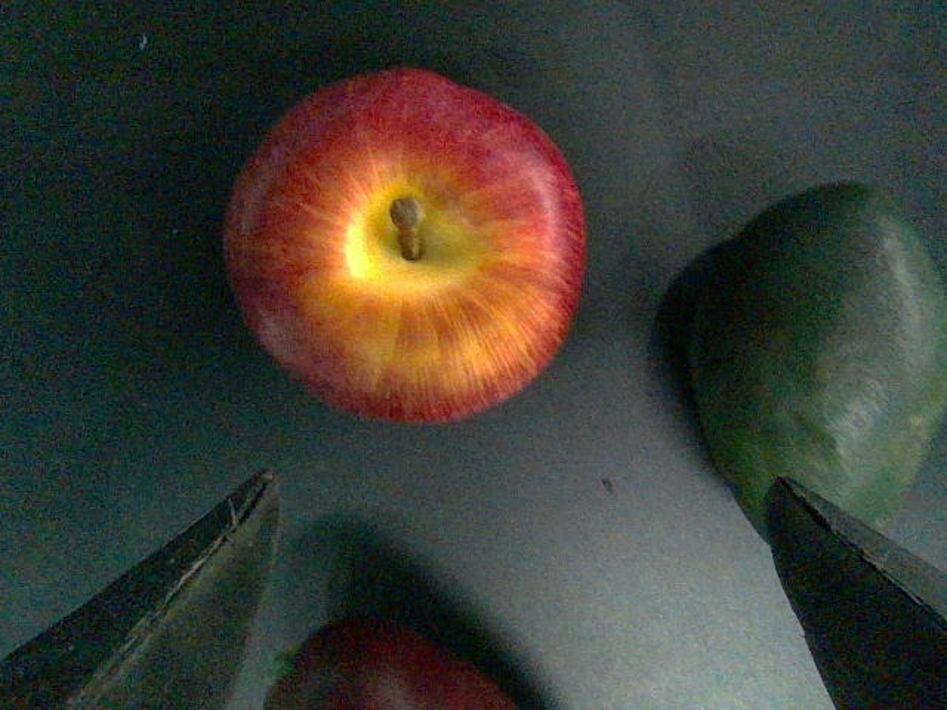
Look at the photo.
To separate the apple at x=403, y=244 from the green fruit at x=821, y=348 by inserting the gripper between them, on which side of the green fruit at x=821, y=348 does it enter in the image, right or left?
a: right
b: left
b
If this photo were flipped top to bottom, would the green fruit at x=821, y=348 appear to the left or right of the apple at x=403, y=244?
a: right
b: left
a
